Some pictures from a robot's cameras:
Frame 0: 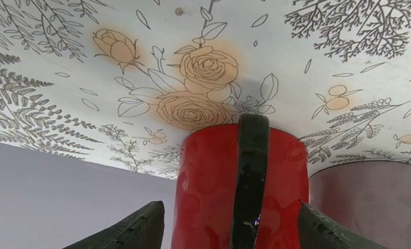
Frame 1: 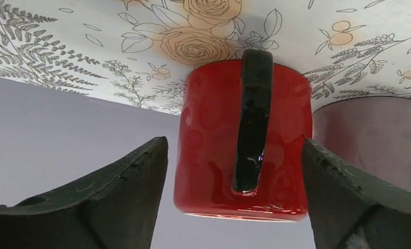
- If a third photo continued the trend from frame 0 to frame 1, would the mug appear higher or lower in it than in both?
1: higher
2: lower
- 1
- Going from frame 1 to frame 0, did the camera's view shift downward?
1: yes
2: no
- 2
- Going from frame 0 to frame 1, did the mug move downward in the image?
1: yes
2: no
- 2
